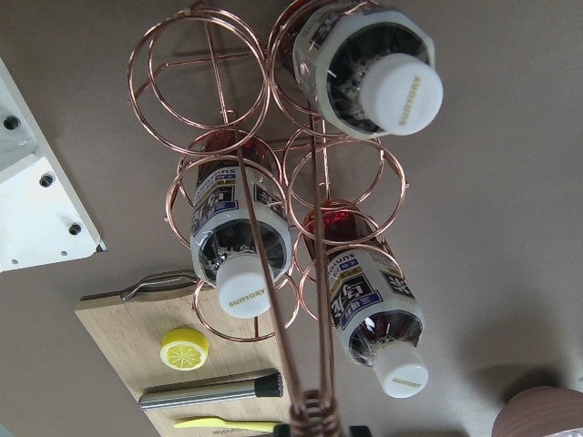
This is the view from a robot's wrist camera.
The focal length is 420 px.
<question>Tell me how wide the white cap located at column 402, row 88 is. Use centimetres. Leave out the unit.</question>
<answer>3.7</answer>
